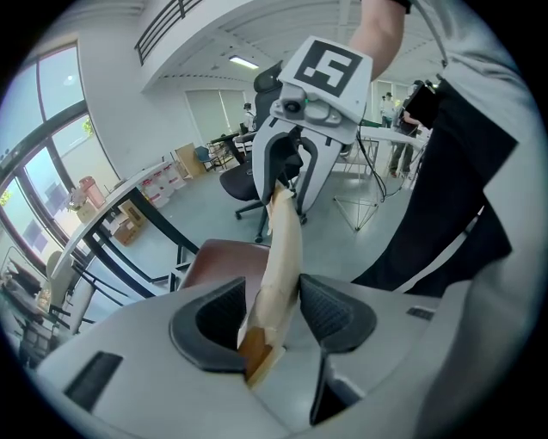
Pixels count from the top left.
For my depth test, please say which of pixel (241, 108) and pixel (181, 192) is the farther object.
Answer: That would be pixel (241, 108).
What's the camera's distance to pixel (158, 279)?
Answer: It's 84.6 cm away.
Which is more close to camera, pixel (207, 233) or pixel (312, 235)?
Answer: Pixel (312, 235).
how far is it pixel (158, 279) to pixel (207, 233)
Answer: approx 62.3 cm
What's the as-the-crow-flies distance from pixel (181, 192) to pixel (241, 108)?
Answer: 483.8 cm
Estimate the distance between the camera and pixel (303, 117).
Answer: Roughly 12.3 cm.
What is the distance between the camera and pixel (268, 103)?
Answer: It's roughly 82.7 cm from the lens.
